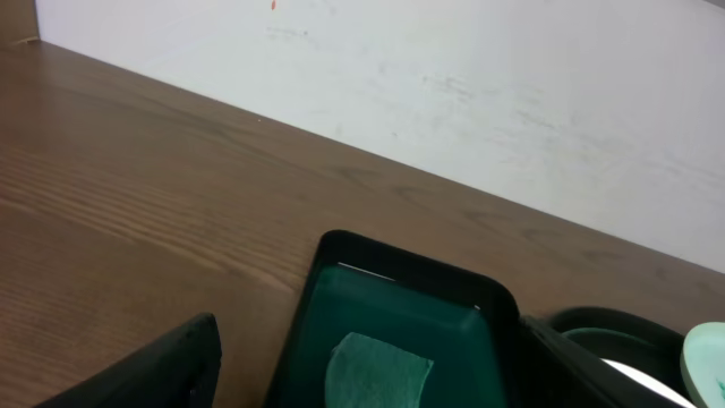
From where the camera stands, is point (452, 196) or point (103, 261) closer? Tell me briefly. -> Weighing point (452, 196) against point (103, 261) for camera distance, the nearer is point (103, 261).
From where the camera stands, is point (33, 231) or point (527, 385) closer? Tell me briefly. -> Weighing point (33, 231) against point (527, 385) for camera distance, the nearer is point (527, 385).
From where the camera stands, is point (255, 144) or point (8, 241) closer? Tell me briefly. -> Weighing point (255, 144) against point (8, 241) for camera distance, the nearer is point (8, 241).
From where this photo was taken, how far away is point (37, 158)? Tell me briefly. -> The z-distance from the camera to point (37, 158) is 364 mm.
